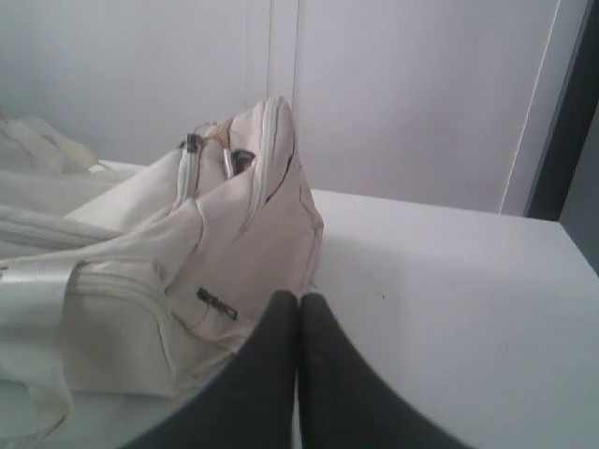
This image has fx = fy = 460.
Point to the cream duffel bag, then give the depth in cm.
Answer:
(169, 271), 29.0 cm
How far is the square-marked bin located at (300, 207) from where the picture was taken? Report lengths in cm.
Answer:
I don't see the square-marked bin anywhere in the frame.
